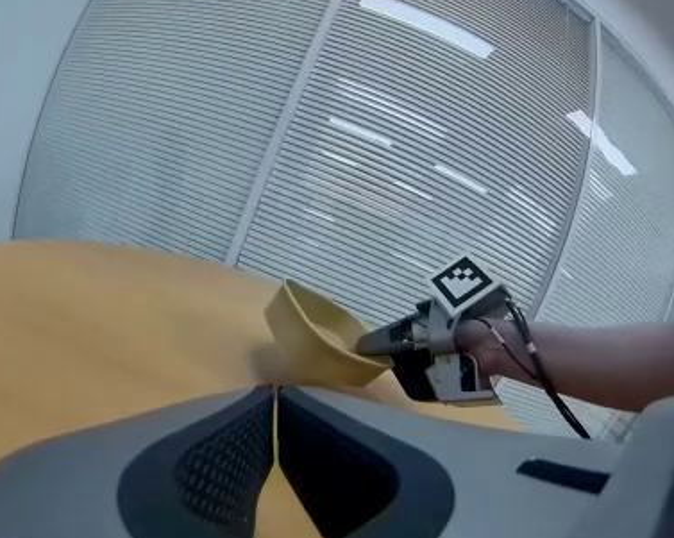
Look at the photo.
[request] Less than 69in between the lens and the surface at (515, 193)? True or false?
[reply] True
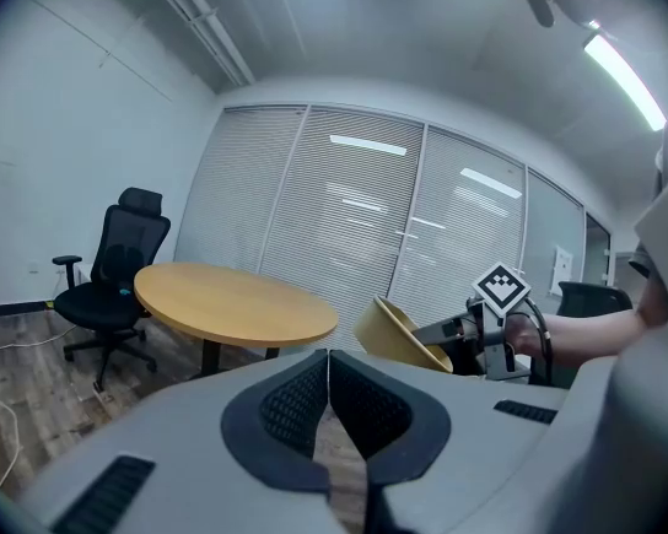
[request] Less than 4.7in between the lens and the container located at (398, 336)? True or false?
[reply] False
